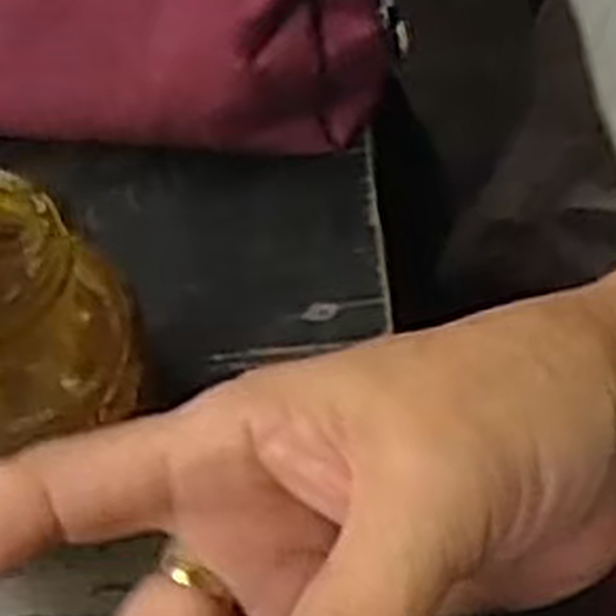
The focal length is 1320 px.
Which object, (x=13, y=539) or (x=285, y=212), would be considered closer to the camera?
(x=13, y=539)

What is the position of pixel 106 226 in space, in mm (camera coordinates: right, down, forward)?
(-64, -26, 422)

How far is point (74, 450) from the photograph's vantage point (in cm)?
25.3

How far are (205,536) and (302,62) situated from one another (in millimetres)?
191

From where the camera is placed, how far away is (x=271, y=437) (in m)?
0.249

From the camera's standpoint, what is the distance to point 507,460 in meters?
0.232

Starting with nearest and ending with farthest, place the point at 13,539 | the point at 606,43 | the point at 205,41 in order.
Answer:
the point at 13,539 → the point at 205,41 → the point at 606,43

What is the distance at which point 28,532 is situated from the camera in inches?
9.85

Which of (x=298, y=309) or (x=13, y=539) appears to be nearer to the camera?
(x=13, y=539)

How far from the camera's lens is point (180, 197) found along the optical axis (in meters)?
0.431

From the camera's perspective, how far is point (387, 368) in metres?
0.251

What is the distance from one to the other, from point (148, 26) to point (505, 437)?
0.715 feet

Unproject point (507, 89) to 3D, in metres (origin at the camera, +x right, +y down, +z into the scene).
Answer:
(0.237, -0.260, 1.576)

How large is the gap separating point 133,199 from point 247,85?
0.057 metres

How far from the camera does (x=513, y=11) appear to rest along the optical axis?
5.118 ft

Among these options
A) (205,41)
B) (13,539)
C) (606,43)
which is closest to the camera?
(13,539)

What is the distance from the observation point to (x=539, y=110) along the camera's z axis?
0.750m

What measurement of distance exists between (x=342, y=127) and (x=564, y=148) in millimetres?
306

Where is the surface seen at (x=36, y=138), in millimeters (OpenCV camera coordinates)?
(-90, -56, 437)

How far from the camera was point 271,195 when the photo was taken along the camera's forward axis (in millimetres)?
425

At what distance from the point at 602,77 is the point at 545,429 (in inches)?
19.88

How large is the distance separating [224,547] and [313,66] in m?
0.193

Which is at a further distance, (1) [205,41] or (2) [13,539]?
(1) [205,41]
